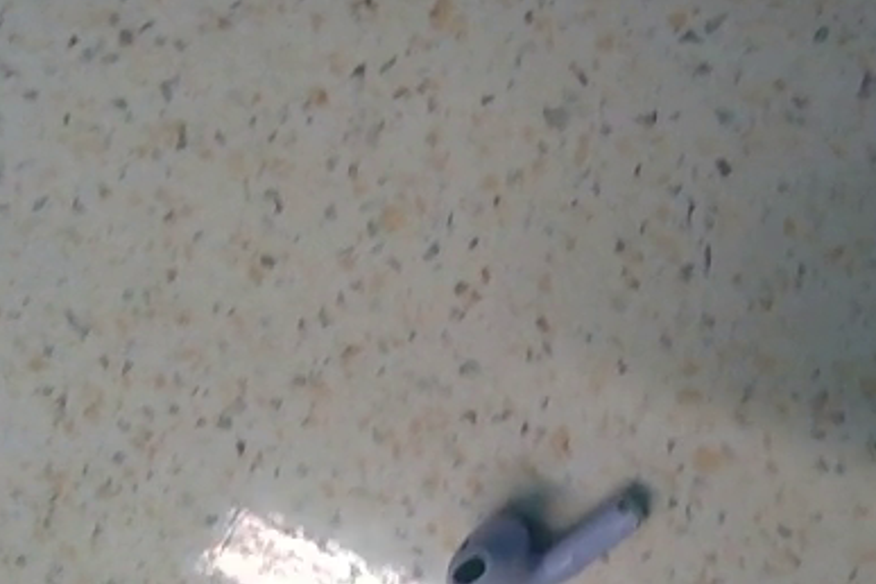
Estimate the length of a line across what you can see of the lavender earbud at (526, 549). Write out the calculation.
Actual size ~ 2.9 cm
Edges: (452, 562), (633, 532)
Size in pixels = sqrt((633 - 452)**2 + (562 - 532)**2) = 183 px
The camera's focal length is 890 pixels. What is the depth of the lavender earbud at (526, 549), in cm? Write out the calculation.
Depth = focal length * actual size / size in pixels = 890 * 2.9 / 183 = 14.1 cm
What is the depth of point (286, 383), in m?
0.16
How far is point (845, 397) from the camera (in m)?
0.13
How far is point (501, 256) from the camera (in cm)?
14.6
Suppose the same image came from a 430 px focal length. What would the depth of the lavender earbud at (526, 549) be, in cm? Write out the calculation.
Depth = focal length * actual size / size in pixels = 430 * 2.9 / 183 = 6.8 cm
